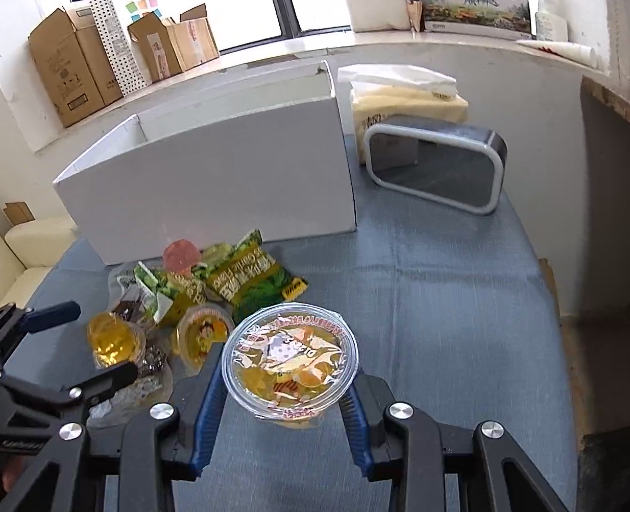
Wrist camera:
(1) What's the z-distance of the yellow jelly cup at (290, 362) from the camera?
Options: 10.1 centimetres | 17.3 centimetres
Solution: 10.1 centimetres
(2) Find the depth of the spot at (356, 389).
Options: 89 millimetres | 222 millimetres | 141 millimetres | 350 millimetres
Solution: 89 millimetres
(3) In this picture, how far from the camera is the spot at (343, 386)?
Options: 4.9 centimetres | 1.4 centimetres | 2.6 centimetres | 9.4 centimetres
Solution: 9.4 centimetres
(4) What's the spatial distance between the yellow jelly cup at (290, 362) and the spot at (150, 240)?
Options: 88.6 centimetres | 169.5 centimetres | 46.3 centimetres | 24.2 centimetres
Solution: 24.2 centimetres
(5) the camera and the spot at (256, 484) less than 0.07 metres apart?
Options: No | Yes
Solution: No
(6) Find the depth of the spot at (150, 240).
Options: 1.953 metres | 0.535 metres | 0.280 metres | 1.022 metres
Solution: 0.280 metres
